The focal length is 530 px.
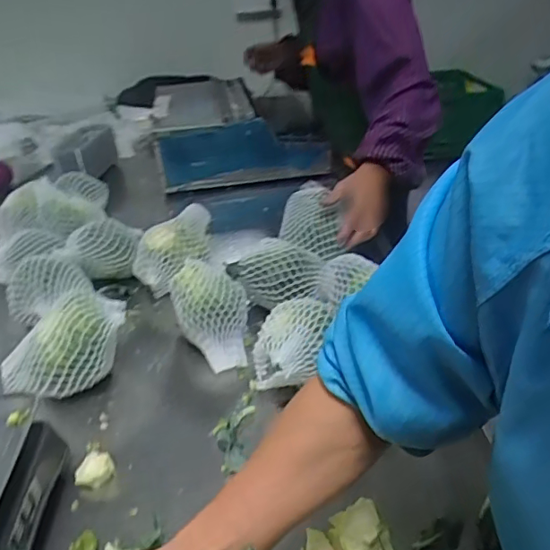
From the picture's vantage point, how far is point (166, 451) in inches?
26.28

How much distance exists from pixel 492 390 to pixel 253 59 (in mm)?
1196

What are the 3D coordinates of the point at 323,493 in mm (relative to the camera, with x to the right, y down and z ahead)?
(37, 164, 398)

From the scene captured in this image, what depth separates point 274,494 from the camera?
393mm

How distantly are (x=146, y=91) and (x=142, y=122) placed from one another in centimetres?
15.7

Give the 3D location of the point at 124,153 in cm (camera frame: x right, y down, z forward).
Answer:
(-45.6, -36.9, 160.8)

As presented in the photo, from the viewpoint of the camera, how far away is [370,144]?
968 mm

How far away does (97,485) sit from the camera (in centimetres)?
62.1

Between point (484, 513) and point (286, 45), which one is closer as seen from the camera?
point (484, 513)

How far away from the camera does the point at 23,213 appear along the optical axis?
3.668ft

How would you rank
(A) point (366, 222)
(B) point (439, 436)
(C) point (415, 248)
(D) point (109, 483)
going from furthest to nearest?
(A) point (366, 222) > (D) point (109, 483) > (B) point (439, 436) > (C) point (415, 248)

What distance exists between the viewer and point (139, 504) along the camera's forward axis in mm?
600

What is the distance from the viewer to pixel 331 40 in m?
1.230

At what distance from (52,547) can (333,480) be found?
36.4 cm

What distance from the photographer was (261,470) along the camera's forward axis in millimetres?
406

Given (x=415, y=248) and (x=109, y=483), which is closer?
(x=415, y=248)

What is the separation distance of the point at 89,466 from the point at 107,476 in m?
0.027

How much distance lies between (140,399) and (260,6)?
4.447ft

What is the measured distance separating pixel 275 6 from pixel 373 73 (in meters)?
1.065

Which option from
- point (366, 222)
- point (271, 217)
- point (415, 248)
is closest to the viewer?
point (415, 248)

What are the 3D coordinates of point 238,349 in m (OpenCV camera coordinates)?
(-0.054, 0.112, 0.789)

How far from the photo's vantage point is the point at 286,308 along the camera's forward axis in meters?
0.738

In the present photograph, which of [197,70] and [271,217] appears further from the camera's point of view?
[197,70]
